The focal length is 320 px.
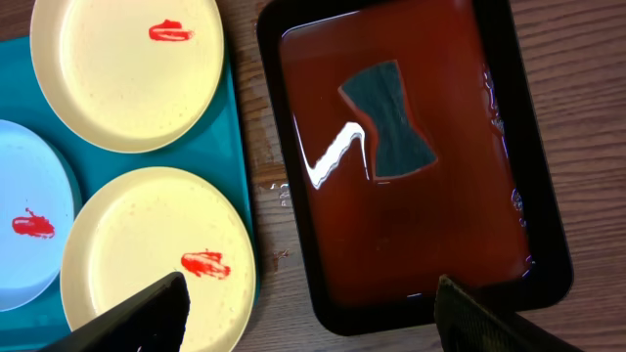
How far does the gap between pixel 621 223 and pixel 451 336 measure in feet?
0.868

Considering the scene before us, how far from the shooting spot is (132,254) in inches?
11.67

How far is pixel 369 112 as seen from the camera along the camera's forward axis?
0.255 metres

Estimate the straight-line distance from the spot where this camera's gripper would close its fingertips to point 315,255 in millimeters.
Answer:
188

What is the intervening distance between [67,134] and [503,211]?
0.414 metres

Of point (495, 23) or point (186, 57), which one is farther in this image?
point (186, 57)

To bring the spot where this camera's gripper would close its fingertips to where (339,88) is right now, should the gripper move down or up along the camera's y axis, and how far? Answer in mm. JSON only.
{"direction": "up", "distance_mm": 105}

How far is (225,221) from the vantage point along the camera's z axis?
28.0 centimetres

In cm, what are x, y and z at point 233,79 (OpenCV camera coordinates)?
(-7.1, -8.8, 29.5)

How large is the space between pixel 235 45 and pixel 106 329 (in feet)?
0.921

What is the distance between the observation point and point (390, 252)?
0.889 ft

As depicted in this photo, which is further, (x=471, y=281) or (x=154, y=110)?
(x=154, y=110)

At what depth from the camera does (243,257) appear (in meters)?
0.276

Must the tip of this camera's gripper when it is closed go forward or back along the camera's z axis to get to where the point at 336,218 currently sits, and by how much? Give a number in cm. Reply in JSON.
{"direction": "forward", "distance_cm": 18.3}

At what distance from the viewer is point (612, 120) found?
25.0 centimetres

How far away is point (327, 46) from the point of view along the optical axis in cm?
27.9

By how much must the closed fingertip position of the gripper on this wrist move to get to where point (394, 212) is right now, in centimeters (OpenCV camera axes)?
(7.2, -0.2, 17.6)

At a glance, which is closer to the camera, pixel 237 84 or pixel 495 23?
pixel 495 23

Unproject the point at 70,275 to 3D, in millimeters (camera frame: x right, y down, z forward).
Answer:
(-221, 93, 291)

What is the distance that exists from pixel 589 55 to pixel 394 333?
0.916ft

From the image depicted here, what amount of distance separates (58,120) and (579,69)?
0.479 meters

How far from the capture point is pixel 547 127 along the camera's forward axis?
0.844 feet

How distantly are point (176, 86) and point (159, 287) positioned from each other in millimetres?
253

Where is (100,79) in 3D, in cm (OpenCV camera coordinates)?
(-20.1, -9.1, 30.1)

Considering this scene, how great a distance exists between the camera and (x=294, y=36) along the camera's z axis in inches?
11.14
